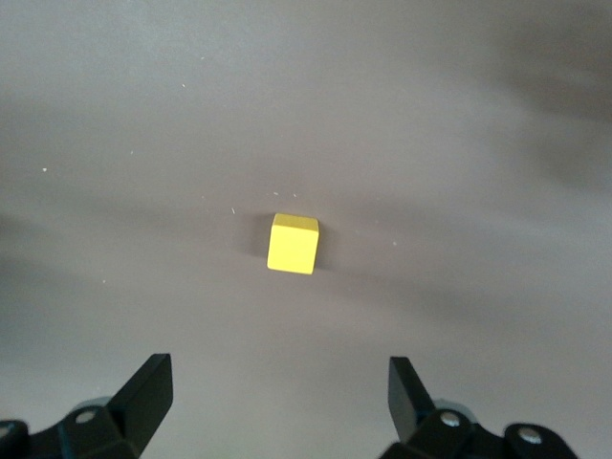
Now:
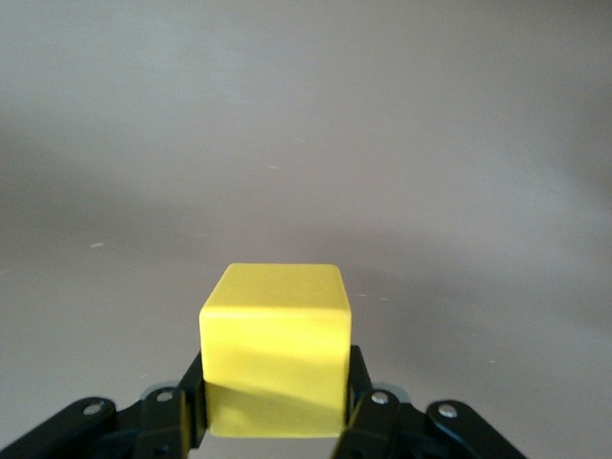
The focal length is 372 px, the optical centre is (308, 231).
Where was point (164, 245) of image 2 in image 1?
[99, 166]
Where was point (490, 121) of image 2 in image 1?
[362, 26]
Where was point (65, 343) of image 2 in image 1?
[32, 261]
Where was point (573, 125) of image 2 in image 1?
[436, 22]
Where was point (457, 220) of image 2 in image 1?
[345, 119]
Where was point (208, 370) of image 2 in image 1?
moved
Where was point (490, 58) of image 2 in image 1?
out of view
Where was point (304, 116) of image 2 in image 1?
[199, 37]
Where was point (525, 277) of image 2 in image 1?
[411, 166]
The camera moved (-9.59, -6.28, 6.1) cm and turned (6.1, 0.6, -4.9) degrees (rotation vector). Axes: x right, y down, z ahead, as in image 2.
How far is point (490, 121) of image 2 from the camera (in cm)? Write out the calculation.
In image 1: (362, 26)
Lens distortion: small
Without the rotation = (362, 26) rotated by (-6.1, -0.6, 4.9) degrees = (370, 80)
Disparity in x = 370 - 490 = -120 px
Pixels from centre = 370 - 308 = 62 px
Depth = (focal length * move right - pixels from centre * move ahead) / disparity = (372 * (-9.59) - 62 * 6.1) / (-120) = (-3567.48 - 378.2) / (-120) = -3945.68 / (-120) = 32.9 cm
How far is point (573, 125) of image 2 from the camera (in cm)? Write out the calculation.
In image 1: (436, 22)
Lens distortion: small
Without the rotation = (436, 22) rotated by (-6.1, -0.6, 4.9) degrees = (440, 83)
Disparity in x = 440 - 573 = -133 px
Pixels from centre = 440 - 308 = 132 px
Depth = (focal length * move right - pixels from centre * move ahead) / disparity = (372 * (-9.59) - 132 * 6.1) / (-133) = (-3567.48 - 805.2) / (-133) = -4372.68 / (-133) = 32.9 cm
